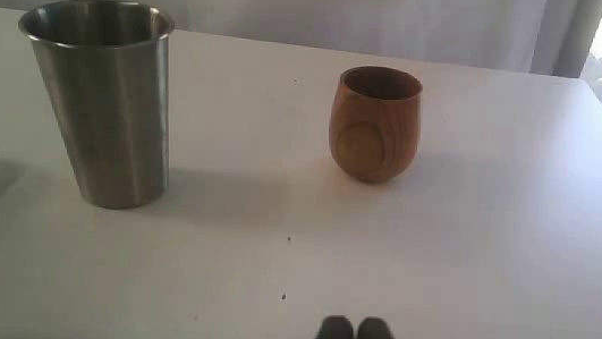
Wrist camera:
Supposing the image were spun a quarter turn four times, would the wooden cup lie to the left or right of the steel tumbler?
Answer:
Right.
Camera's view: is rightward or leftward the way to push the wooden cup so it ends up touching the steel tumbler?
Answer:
Leftward.
